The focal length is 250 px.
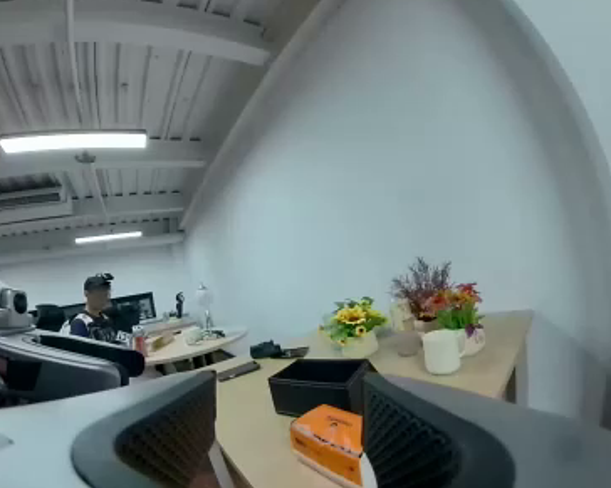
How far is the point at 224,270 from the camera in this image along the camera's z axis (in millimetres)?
3134

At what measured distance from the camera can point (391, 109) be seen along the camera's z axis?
116.3 cm

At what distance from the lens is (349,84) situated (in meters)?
1.33

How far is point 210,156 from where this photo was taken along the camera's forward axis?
9.560 ft

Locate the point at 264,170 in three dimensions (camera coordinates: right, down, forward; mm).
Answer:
(-355, -649, 2148)

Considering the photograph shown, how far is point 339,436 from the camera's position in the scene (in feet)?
1.01

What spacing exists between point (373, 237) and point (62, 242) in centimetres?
514.8

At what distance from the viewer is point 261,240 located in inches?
91.38

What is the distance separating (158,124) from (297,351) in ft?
9.38

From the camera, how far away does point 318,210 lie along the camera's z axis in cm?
167.6

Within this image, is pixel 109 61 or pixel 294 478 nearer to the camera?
pixel 294 478

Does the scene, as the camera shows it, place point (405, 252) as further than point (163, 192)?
No

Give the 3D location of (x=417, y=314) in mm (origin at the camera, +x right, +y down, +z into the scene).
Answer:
(363, 226, 769)

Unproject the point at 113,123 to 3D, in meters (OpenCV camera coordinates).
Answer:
(-2.031, -1.321, 2.141)

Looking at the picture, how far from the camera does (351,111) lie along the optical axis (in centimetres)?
135.3

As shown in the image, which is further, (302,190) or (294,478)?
(302,190)

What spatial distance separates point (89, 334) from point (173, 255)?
3.39m

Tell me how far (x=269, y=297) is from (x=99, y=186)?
330.4 centimetres

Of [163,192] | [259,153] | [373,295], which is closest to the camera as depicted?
[373,295]

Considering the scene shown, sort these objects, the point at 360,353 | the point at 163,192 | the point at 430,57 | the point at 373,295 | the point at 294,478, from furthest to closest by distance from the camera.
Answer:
1. the point at 163,192
2. the point at 373,295
3. the point at 430,57
4. the point at 360,353
5. the point at 294,478

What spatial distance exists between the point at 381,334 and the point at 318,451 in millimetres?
752

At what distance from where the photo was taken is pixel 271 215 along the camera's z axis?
6.986 ft

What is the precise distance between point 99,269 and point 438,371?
5.28m
